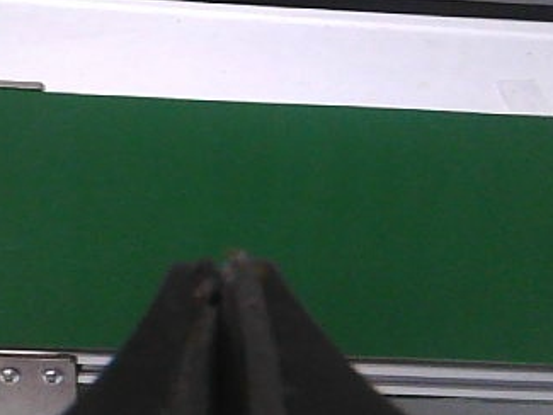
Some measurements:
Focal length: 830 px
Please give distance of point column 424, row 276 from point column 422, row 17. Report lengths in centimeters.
31.4
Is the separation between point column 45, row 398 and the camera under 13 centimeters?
no
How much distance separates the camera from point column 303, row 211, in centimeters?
37.5
